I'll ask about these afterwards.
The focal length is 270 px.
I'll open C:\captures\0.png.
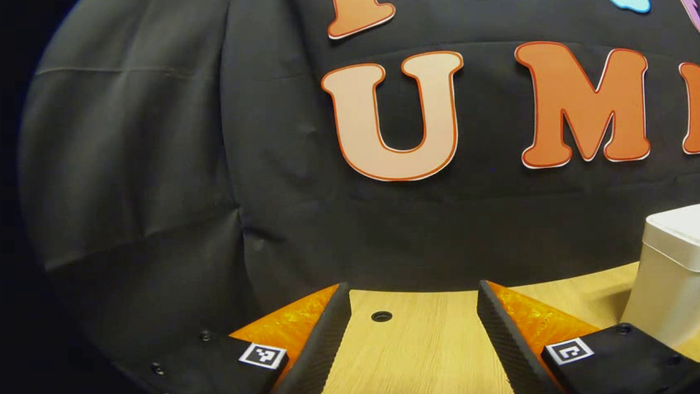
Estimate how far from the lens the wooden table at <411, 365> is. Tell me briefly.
Roughly 0.445 metres from the viewpoint.

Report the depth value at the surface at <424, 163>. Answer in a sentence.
The depth is 0.588 metres.

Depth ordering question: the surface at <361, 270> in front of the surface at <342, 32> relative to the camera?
no

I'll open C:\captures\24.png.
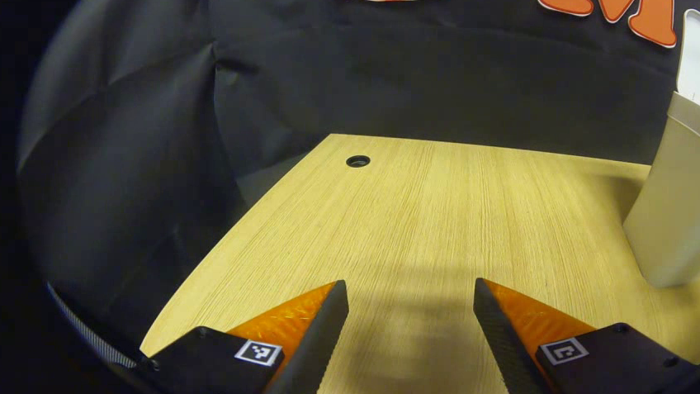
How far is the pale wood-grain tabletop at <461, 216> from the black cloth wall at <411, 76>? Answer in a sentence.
I'd say 0.338 metres.

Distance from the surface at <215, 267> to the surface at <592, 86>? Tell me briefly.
Close to 0.789 metres.

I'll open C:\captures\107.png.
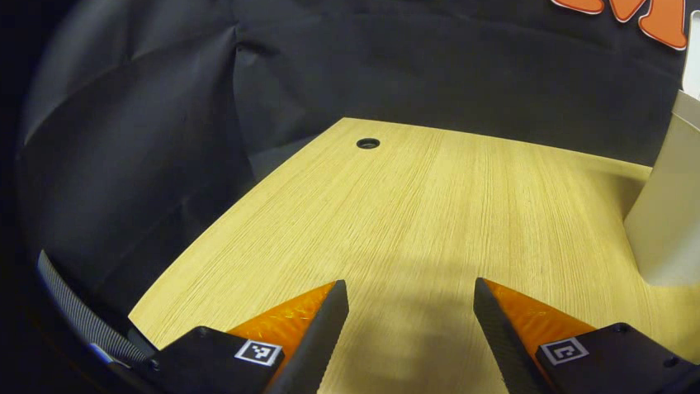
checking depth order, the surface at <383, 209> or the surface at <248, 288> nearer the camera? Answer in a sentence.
The surface at <248, 288> is closest.

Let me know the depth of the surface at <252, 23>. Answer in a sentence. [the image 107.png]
The depth is 0.463 metres.

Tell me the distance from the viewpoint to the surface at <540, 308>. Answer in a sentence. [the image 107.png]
The camera is 0.095 metres from the surface at <540, 308>.

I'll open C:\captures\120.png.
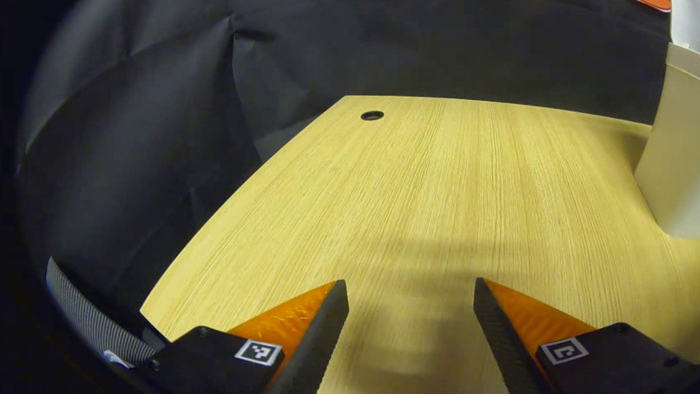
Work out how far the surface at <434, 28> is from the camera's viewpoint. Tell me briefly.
Maybe 0.428 metres.

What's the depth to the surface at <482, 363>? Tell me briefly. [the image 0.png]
Roughly 0.388 metres.

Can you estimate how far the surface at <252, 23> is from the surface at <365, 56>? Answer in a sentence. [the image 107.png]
They're about 0.297 metres apart.

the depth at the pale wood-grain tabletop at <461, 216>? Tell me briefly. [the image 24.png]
Looks like 0.381 metres.

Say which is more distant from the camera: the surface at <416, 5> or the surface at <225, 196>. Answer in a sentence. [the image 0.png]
The surface at <225, 196> is further away.

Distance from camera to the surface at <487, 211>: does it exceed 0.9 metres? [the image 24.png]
no

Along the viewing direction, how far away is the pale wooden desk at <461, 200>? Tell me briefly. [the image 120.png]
Looks like 0.320 metres.

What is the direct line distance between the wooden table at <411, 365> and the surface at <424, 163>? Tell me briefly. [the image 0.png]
Approximately 0.522 metres.

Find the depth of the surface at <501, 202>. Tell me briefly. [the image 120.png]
0.298 metres.

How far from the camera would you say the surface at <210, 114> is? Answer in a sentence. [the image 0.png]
It's about 0.653 metres away.

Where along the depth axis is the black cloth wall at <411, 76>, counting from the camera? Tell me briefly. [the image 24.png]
Depth: 0.480 metres.

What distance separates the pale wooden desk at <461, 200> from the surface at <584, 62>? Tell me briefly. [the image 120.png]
Straight line: 0.474 metres.

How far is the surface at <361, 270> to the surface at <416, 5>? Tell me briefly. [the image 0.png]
Around 0.845 metres.

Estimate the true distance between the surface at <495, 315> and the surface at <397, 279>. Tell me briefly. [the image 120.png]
Around 0.157 metres, point to point.

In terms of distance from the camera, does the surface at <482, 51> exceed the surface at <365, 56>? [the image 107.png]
no

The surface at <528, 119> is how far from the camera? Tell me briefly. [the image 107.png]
Maybe 0.457 metres.

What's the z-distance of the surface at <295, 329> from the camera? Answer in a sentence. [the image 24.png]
The camera is 0.104 metres from the surface at <295, 329>.

